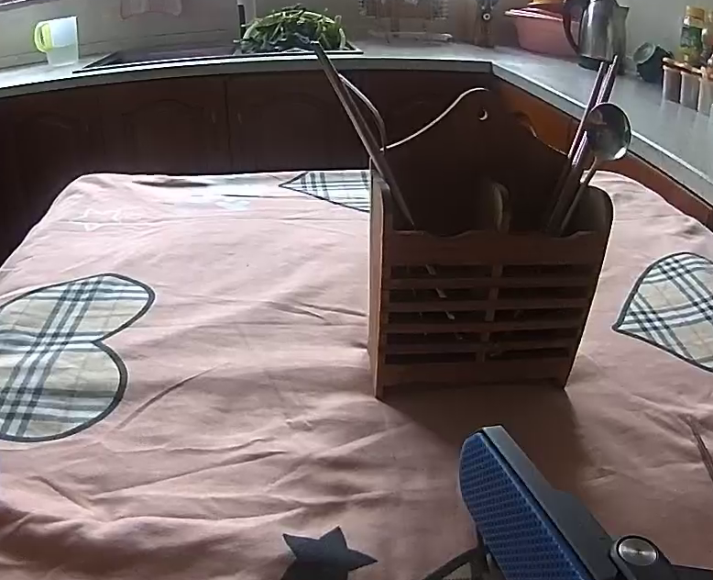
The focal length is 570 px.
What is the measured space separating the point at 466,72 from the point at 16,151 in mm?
1292

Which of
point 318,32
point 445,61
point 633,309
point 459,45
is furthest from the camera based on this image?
point 459,45

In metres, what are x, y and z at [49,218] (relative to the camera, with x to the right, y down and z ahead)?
(-0.361, -0.085, 0.597)

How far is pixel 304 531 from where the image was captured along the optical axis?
271 millimetres

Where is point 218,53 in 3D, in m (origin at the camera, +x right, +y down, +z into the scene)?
(-0.373, -0.680, 1.491)

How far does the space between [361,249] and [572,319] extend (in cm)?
24.6

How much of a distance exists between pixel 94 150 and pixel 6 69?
728mm

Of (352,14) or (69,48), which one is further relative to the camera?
(352,14)

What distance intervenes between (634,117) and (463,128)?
0.765m

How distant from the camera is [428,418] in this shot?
0.354 m

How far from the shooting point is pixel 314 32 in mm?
1552

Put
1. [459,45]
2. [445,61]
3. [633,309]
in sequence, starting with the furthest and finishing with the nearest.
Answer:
[459,45]
[445,61]
[633,309]

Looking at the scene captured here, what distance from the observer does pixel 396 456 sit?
1.065ft

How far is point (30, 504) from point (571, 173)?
1.276ft

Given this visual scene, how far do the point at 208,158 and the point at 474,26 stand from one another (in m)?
1.012

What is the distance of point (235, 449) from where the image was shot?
319 mm

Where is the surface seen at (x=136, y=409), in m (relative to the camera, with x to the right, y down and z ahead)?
(-0.139, 0.078, 0.337)

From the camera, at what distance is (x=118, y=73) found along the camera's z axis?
131.9cm

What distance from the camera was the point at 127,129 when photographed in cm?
140.3

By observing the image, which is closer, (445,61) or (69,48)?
(445,61)

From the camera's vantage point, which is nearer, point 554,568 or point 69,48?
point 554,568

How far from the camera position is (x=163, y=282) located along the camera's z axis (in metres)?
0.480

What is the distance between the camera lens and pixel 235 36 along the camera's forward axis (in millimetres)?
1783
